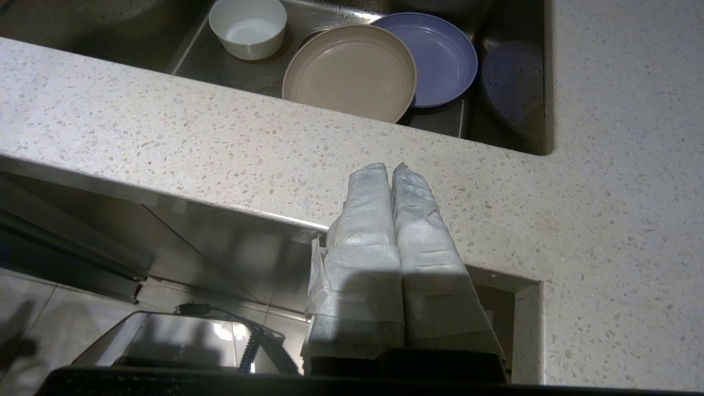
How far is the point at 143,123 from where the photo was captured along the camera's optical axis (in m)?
0.272

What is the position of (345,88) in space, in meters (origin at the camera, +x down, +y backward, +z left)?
(-0.172, -0.543, 0.014)

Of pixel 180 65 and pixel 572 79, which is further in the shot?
pixel 180 65

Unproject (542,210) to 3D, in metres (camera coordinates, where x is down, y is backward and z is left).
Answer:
(0.008, -0.267, -0.142)

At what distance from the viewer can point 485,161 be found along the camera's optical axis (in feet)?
0.917

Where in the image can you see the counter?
(165, 143)

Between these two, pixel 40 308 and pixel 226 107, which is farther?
pixel 40 308

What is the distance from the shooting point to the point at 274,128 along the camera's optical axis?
276 millimetres

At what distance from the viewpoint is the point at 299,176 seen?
0.261 metres

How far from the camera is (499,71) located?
467 mm

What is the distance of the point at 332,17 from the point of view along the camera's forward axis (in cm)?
64.4

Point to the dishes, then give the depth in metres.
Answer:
[352, 69], 0.550 metres

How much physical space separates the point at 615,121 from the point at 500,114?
5.53 inches

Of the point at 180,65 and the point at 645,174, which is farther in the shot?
the point at 180,65

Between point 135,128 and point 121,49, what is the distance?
0.298m

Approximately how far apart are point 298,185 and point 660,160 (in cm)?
29.9

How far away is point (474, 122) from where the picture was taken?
52.3cm

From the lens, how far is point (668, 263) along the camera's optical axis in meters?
0.256

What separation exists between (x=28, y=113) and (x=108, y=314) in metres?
1.005
